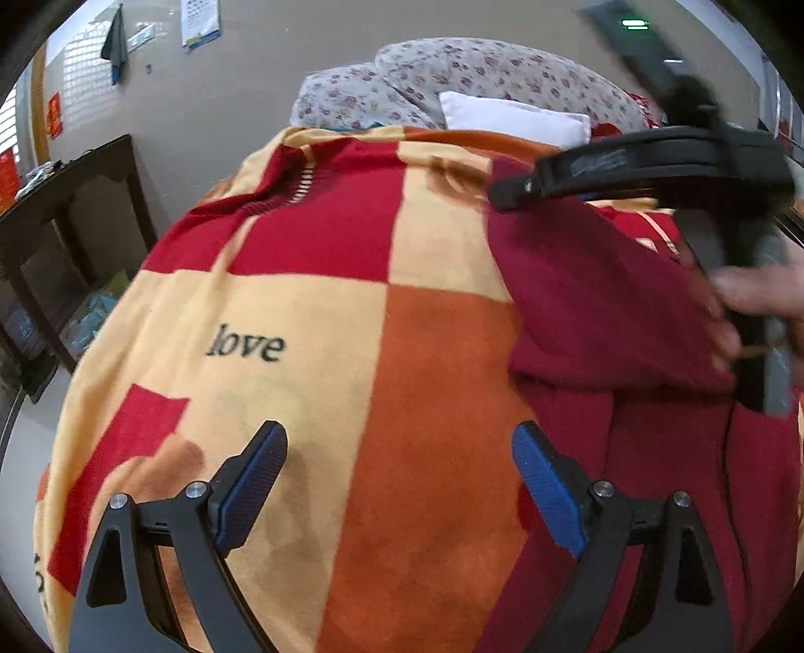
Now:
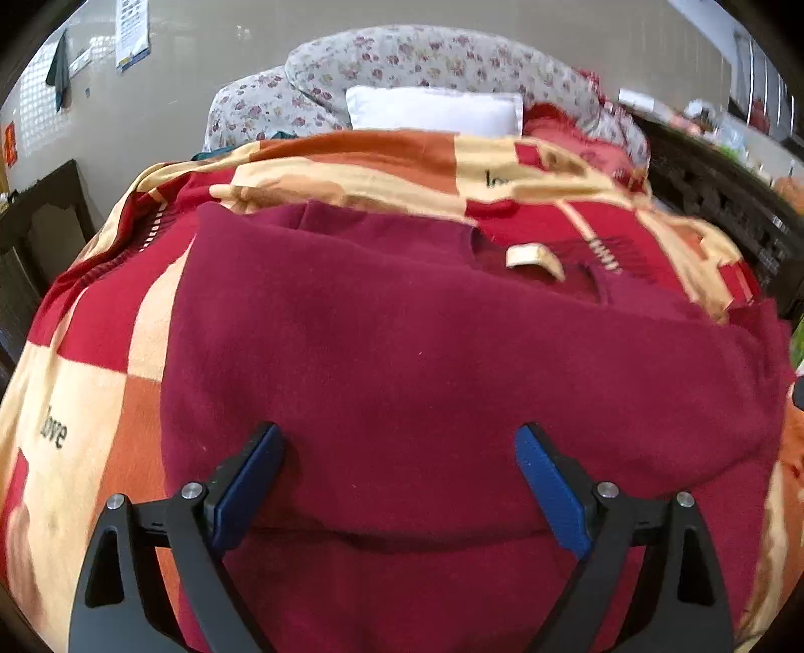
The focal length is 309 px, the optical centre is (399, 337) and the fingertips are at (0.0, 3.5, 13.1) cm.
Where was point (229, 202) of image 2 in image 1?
[421, 168]
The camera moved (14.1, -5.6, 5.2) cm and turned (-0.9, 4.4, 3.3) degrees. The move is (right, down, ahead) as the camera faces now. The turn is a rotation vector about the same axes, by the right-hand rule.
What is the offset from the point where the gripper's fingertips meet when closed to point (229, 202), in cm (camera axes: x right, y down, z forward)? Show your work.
Match in image 1: (421, 168)
Lens distortion: too large to triangulate
Depth: about 21.9 cm
Right of the camera: about -14.8 cm
Down from the camera: about -11.7 cm
From the fingertips = (right, down, depth) - fingertips = (-14.8, -11.7, 21.9) - (0.0, 3.5, 13.1) = (-14.8, -15.2, 8.8) cm
Would the fingertips close on that exact spot? no
